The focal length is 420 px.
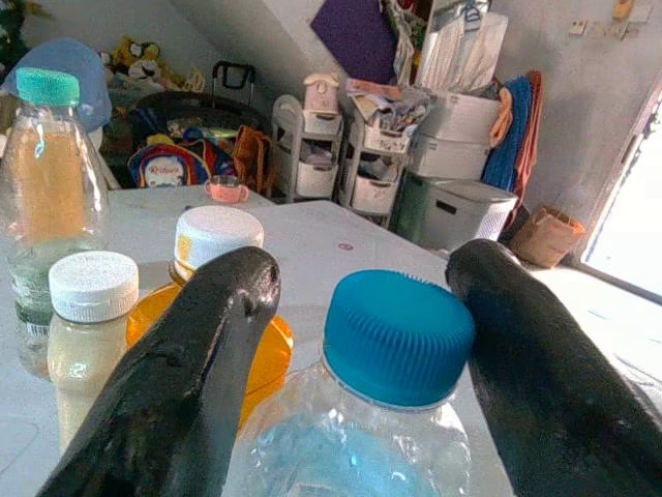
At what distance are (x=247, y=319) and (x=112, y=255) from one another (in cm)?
17.1

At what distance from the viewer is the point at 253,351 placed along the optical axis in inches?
3.51

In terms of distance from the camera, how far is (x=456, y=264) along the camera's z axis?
0.101m

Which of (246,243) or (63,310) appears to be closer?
(246,243)

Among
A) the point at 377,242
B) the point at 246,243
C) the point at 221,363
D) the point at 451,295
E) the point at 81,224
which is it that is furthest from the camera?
the point at 377,242

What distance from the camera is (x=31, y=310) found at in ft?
0.912

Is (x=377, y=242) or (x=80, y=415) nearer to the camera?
(x=80, y=415)

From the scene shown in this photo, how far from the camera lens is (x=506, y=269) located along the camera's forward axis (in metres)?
0.087

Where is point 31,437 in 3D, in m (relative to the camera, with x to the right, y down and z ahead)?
(-0.195, 0.126, 0.272)

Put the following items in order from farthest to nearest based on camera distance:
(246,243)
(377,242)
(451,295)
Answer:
(377,242)
(246,243)
(451,295)

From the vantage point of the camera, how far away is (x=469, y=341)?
8.0 cm

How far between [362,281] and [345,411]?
28 millimetres

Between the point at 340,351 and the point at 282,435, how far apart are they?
0.116ft

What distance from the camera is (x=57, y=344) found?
204 millimetres

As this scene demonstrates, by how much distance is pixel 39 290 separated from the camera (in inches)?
10.82

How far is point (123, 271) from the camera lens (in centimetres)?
21.0

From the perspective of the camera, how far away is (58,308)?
199 mm

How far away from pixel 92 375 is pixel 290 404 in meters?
0.151

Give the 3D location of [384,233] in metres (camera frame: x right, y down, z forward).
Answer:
(0.098, -0.018, 0.768)

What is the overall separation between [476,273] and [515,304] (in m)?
0.014

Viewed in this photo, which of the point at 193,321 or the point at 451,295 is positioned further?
the point at 451,295

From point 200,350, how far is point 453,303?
5.1 cm

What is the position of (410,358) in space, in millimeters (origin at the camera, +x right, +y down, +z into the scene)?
(14, 21, 76)
